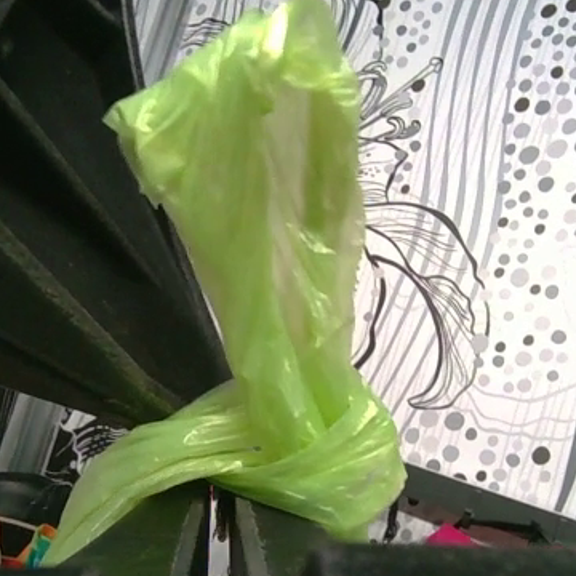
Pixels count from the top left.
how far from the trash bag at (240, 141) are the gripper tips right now 3.2 in
